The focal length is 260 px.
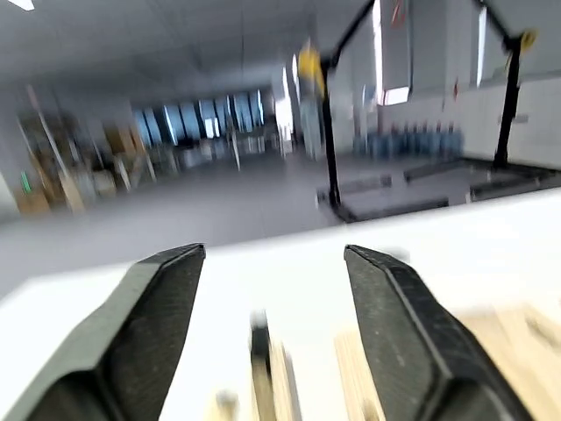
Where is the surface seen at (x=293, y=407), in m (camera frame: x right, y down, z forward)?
(0.012, 0.166, 0.250)

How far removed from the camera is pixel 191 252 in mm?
88

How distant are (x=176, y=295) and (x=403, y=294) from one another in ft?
0.20

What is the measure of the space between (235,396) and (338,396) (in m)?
0.10

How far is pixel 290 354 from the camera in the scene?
0.31 metres

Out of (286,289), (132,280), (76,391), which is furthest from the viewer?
(286,289)

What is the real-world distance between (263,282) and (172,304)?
388mm

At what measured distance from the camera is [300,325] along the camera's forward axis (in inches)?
13.73

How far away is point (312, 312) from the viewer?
369mm

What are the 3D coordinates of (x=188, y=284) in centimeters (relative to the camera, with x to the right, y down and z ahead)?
(-3.0, 1.8, 8.5)

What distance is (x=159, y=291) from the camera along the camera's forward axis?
0.223 feet

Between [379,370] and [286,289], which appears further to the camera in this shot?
[286,289]

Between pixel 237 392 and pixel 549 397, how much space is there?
267 millimetres

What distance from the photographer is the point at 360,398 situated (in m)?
0.23

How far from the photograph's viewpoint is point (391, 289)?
0.219 ft

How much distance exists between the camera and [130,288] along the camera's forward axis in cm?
6.5

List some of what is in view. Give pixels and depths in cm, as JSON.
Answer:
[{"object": "leaning crossbar", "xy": [259, 351], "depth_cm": 29.3}]

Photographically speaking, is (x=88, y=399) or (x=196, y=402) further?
(x=196, y=402)
